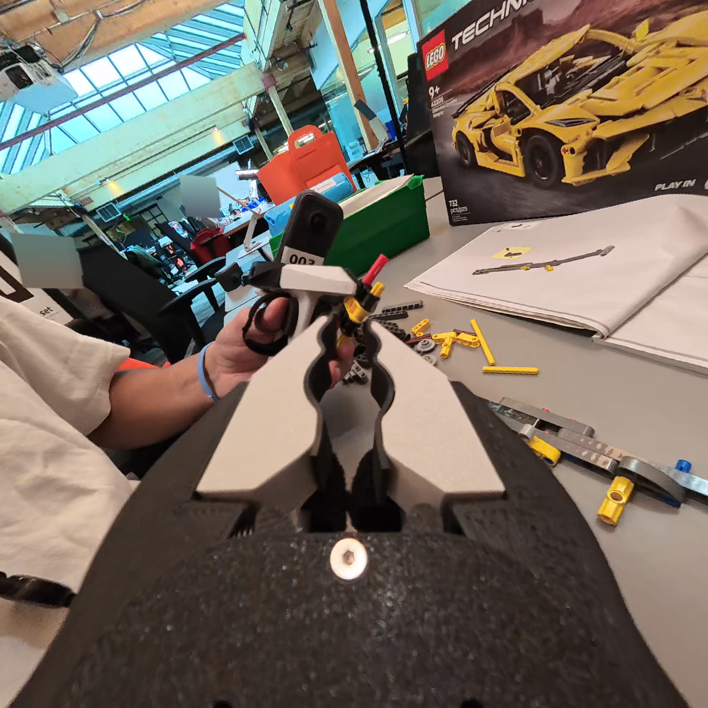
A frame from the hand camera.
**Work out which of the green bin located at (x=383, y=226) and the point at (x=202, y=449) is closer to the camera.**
the point at (x=202, y=449)

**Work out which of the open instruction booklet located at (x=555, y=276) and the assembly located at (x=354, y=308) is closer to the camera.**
the assembly

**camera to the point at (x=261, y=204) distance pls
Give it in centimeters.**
roughly 363.0 cm

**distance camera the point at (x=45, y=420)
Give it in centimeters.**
roughly 23.8 cm

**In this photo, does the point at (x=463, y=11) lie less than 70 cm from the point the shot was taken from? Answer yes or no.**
yes

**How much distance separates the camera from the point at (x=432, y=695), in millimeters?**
roughly 37 mm

